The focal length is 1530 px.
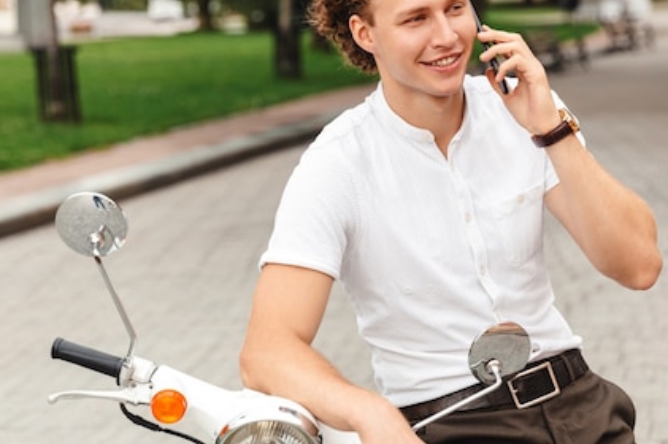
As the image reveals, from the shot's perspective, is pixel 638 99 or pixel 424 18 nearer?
pixel 424 18

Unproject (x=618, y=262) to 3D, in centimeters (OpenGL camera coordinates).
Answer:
(48, -7, -258)

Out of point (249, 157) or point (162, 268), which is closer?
point (162, 268)

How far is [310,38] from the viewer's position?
39643 mm

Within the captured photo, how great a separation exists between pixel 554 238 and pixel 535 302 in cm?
675

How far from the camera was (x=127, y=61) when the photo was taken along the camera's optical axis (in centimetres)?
3148

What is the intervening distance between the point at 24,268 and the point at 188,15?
57.0m

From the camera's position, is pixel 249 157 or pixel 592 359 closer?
pixel 592 359

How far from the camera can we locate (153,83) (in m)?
24.3

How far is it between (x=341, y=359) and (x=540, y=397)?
12.8 feet

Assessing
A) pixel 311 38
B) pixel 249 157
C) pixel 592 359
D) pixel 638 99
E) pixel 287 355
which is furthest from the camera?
pixel 311 38

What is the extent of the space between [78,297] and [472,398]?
609 centimetres

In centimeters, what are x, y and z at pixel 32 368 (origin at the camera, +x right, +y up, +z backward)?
(-129, -63, -654)

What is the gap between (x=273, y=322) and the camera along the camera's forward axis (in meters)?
2.42

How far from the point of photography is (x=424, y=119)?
8.66ft

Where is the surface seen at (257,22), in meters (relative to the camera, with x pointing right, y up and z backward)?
(-2.52, 6.59, -50.56)

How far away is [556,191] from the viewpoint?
2.65m

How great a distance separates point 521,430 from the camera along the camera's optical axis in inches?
99.5

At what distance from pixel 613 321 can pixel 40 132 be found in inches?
405

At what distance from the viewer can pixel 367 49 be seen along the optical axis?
2.64 m

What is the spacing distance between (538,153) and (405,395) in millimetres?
484

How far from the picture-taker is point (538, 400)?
8.44 ft

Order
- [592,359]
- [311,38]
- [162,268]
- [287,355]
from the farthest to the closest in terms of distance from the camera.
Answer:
[311,38]
[162,268]
[592,359]
[287,355]
